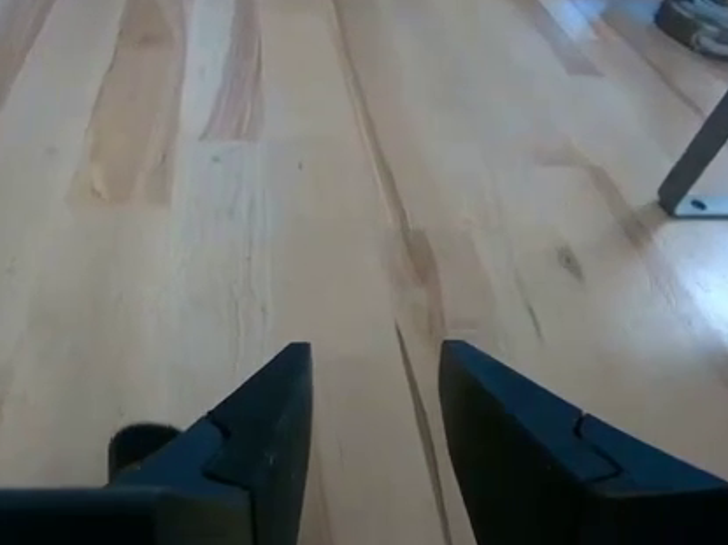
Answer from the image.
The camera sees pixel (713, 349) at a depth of 23.8 centimeters.
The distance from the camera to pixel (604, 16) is 45.1 centimeters.
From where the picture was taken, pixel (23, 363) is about 18.8 centimeters away.
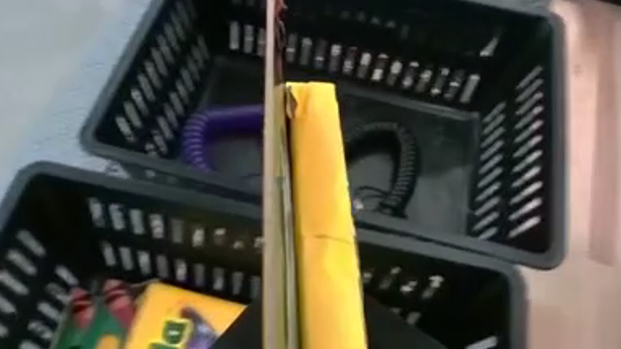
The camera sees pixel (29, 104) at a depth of 141.4 centimeters.
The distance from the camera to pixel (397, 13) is 22.4 centimeters.
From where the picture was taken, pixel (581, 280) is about 36.8 centimeters away.
